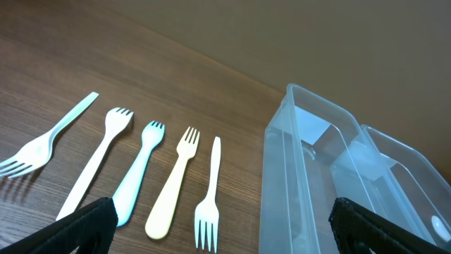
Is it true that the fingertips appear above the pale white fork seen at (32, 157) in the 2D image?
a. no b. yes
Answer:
a
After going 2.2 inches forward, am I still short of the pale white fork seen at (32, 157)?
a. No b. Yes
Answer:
b
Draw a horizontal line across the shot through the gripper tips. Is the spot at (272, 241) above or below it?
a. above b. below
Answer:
b
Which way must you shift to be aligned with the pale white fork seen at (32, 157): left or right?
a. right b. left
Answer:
b
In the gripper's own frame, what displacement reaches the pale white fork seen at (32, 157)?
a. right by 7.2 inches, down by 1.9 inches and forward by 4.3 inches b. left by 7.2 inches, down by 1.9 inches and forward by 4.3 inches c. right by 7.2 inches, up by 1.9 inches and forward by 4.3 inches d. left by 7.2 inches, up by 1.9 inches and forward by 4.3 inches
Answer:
b
